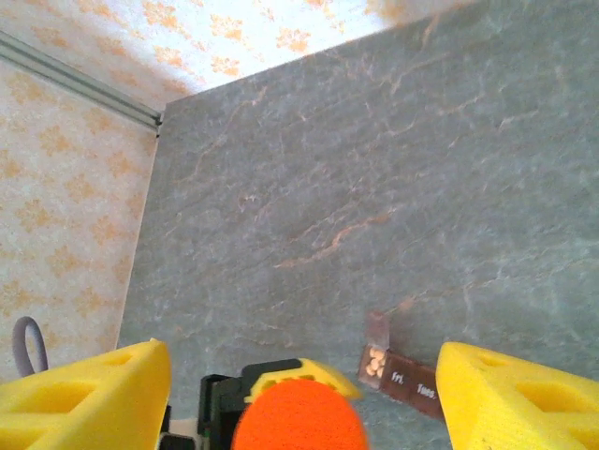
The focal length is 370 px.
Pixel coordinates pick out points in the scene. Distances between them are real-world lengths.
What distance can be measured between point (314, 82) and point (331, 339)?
0.353 meters

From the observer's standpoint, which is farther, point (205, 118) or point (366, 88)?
point (205, 118)

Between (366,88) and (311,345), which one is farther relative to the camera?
(366,88)

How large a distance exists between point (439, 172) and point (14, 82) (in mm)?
705

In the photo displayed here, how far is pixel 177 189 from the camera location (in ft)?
2.198

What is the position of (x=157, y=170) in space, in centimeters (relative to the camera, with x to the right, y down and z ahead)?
(-28.9, -10.3, 72.4)

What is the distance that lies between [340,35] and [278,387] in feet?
1.580

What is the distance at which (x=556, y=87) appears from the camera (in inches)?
13.50

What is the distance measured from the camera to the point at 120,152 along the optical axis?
76.8 centimetres

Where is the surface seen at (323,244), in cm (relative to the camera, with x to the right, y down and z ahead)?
(2.5, 2.8, 45.8)

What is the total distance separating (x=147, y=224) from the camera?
704 millimetres

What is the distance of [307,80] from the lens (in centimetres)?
53.7

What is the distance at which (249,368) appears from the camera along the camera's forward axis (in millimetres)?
228

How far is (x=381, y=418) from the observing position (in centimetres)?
37.1

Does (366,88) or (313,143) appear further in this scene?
(313,143)

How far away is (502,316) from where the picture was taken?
32.8 centimetres

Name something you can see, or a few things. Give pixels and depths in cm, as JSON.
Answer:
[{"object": "containers", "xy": [404, 378], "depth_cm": 34.4}]

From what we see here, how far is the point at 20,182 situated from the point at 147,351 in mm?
716
